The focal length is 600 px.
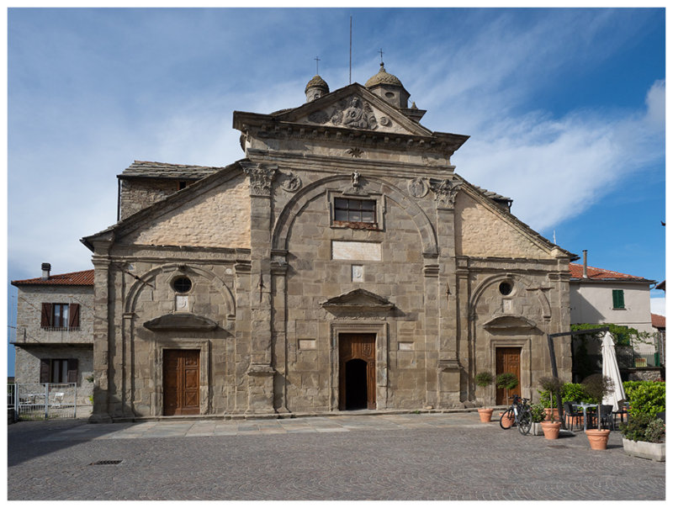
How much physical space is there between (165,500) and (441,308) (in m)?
14.5

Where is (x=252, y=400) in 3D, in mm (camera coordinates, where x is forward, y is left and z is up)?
(19703, 2765, -4849)

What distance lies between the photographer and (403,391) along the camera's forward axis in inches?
834

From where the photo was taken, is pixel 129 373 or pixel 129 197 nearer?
pixel 129 373

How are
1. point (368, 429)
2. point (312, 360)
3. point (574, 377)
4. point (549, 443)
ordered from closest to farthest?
point (549, 443), point (368, 429), point (312, 360), point (574, 377)

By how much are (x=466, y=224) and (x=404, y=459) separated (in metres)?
12.3

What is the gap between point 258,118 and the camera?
2086 cm

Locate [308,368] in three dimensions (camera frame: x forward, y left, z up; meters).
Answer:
(20.44, 0.97, -3.93)

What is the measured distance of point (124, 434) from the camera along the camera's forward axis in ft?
53.8

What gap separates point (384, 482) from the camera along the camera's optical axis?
10.2 m

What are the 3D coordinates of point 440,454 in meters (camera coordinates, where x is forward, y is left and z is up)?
(12.91, -2.25, -4.34)

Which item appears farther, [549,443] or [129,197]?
[129,197]

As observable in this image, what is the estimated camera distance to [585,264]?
30.6 meters

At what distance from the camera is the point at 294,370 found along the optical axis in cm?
2031

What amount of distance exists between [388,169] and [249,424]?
33.9 feet

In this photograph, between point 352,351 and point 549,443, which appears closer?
point 549,443

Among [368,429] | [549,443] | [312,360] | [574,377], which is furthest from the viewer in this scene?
[574,377]

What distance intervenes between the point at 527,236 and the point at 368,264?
264 inches

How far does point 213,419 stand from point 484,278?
36.3 ft

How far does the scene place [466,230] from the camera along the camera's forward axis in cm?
2281

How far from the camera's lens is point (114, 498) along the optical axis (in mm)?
9109

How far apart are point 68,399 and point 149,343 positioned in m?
12.6

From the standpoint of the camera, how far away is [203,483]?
400 inches
